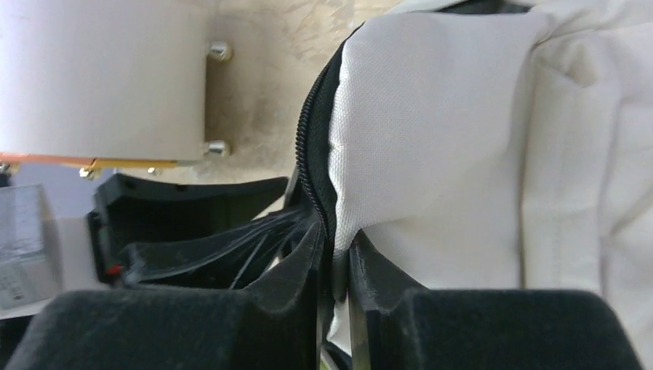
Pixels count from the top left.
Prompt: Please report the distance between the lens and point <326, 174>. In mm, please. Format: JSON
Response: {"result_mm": 126}

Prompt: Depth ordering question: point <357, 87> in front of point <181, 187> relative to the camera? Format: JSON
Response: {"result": true}

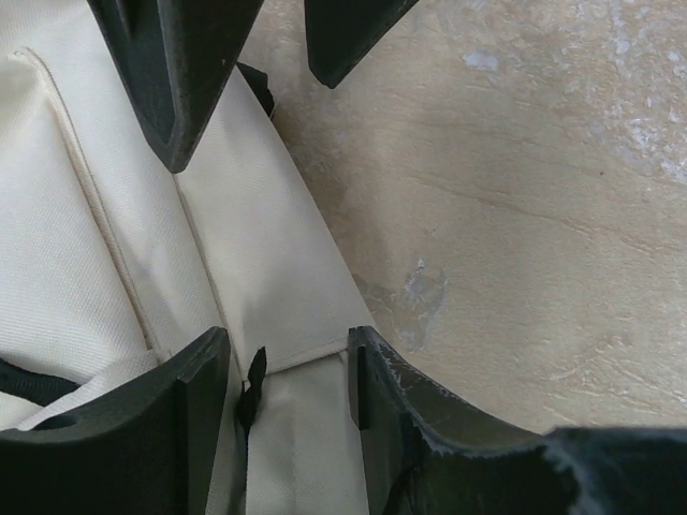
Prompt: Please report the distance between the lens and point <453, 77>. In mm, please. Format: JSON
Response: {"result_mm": 209}

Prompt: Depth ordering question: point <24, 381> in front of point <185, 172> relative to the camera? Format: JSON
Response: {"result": true}

